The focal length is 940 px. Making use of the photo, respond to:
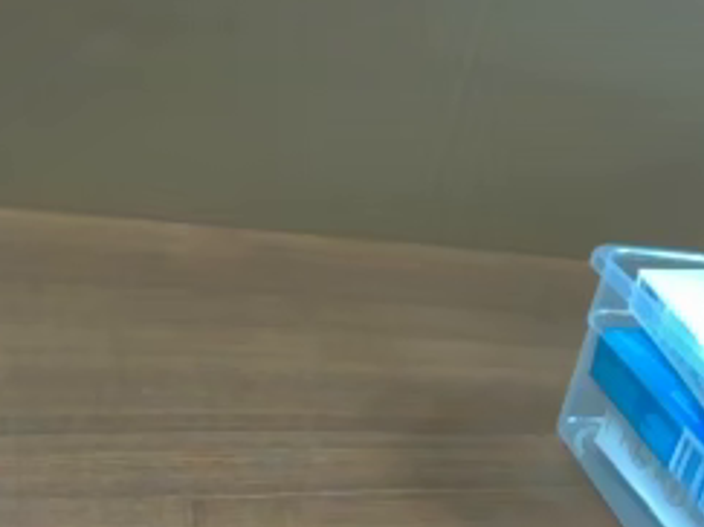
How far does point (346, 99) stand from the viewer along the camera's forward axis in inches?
24.11

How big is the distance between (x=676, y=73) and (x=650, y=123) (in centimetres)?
3.7

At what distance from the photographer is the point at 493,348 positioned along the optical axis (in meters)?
0.558

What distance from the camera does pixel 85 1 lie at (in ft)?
1.796

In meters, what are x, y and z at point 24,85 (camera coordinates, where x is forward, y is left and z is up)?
(0.561, 0.194, 0.105)

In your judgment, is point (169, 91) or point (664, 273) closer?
point (664, 273)

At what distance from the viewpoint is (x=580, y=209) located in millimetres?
696

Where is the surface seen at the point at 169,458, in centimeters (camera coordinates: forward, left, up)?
(40.0, 7.9, -8.5)

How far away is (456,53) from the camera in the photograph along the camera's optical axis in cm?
61.5

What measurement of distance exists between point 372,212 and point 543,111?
134mm

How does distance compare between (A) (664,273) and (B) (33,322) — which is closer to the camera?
(A) (664,273)

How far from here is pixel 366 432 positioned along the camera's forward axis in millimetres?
450

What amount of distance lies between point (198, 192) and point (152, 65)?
88 mm

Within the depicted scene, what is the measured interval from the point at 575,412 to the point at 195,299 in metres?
0.217

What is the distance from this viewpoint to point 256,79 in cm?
59.2

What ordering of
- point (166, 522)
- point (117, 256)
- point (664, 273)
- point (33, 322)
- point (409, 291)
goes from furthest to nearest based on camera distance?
point (409, 291) > point (117, 256) > point (33, 322) > point (664, 273) > point (166, 522)

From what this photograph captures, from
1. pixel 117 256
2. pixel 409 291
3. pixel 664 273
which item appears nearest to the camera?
pixel 664 273

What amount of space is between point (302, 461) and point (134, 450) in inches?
2.93

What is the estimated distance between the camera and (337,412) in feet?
1.511

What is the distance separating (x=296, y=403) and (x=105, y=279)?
148mm

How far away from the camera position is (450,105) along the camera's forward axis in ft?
2.073

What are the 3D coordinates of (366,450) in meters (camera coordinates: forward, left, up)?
(0.435, -0.006, -0.088)

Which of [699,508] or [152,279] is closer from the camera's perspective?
[699,508]
